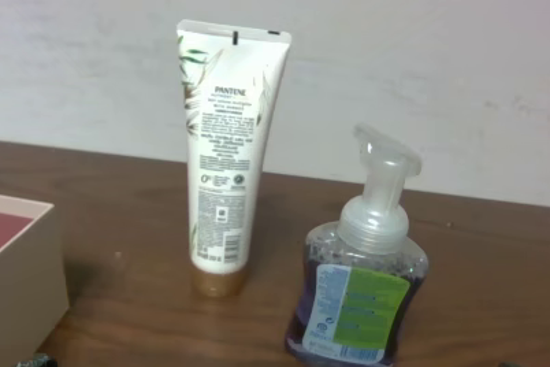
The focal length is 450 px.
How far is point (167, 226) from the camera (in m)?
0.468
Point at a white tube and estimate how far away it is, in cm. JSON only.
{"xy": [233, 56], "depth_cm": 29.7}
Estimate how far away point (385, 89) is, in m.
0.559
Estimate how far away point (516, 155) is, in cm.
59.8
